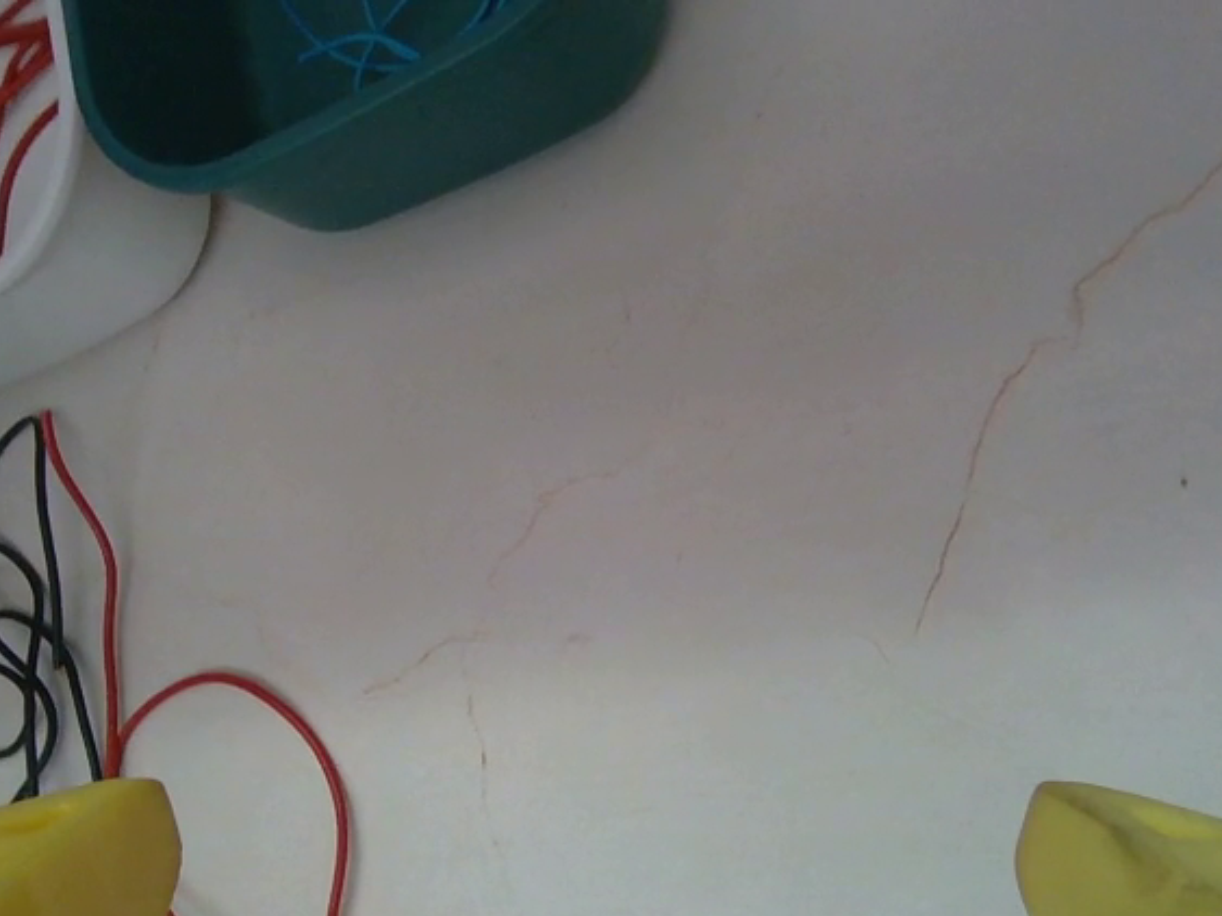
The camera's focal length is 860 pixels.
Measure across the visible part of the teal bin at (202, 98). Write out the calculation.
Physical size ≈ 14.0 cm
Opposite edges: (85, 115), (606, 115)
Apparent size = 606 − 85 = 521 px
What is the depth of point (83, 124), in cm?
23.2
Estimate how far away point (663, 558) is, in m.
0.227
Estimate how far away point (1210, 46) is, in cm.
18.8
